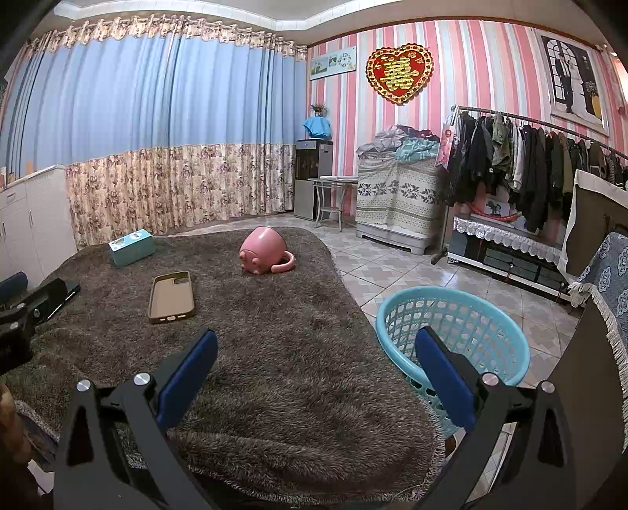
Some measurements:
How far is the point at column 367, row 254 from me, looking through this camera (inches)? 76.1 inches
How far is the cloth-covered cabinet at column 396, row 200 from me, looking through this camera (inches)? 77.3 inches
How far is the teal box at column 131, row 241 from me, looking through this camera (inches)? 17.2 inches
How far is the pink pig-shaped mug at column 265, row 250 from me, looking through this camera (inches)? 16.5 inches
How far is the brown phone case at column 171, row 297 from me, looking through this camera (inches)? 13.2 inches
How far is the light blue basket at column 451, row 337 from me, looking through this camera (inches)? 15.7 inches
